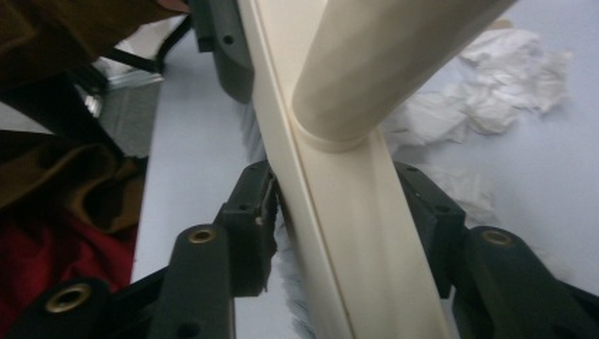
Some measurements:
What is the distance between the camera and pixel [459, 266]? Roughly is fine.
3 inches
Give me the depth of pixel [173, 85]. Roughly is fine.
12 inches
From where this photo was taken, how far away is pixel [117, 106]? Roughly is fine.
52 inches
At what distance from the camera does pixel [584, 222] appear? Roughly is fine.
7 inches
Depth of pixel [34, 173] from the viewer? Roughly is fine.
13 inches
